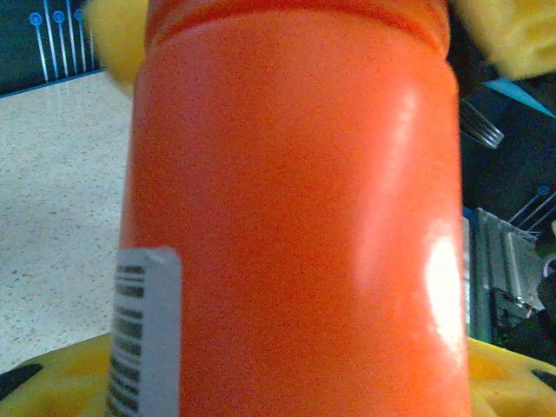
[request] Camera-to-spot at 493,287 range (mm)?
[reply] 498
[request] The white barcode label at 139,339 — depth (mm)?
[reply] 51
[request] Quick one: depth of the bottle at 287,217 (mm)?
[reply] 46
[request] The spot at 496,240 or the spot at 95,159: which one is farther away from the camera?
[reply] spot at 496,240
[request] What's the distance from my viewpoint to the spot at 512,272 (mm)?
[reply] 540
